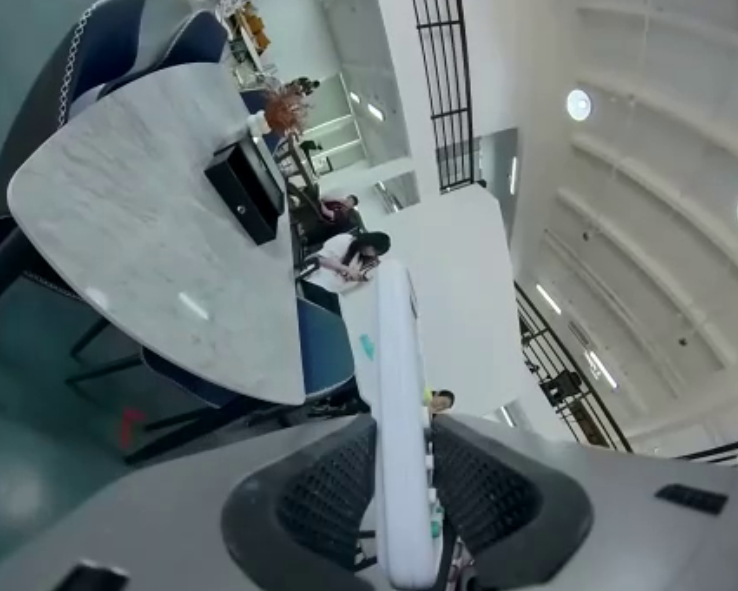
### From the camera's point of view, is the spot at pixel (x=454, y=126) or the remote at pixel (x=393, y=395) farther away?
The spot at pixel (x=454, y=126)

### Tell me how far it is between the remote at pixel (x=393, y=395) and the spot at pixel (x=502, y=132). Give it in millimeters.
~5927 millimeters

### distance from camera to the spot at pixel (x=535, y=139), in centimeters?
~417.4 centimeters

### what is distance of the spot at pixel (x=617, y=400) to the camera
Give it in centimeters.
~412.8 centimeters

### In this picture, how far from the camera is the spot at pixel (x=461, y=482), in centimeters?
~8.4 centimeters

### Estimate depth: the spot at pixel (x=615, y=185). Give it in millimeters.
~3503 millimeters

